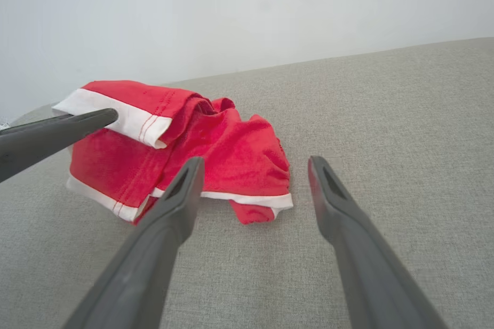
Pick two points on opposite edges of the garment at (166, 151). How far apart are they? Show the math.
Physical size ~ 18.0 cm
Endpoints: (72, 150), (284, 153)
Size in the image = sqrt((284 - 72)**2 + (153 - 150)**2) = 212 px
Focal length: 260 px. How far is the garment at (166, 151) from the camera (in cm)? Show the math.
Distance from the camera = focal length * physical size / size in the image = 260 * 18.0 / 212 = 22.1 cm
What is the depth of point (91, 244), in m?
0.25
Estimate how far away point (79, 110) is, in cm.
20.4
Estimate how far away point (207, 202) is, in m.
0.25
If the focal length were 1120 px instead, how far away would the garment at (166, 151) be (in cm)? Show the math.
Distance from the camera = focal length * physical size / size in the image = 1120 * 18.0 / 212 = 95.1 cm
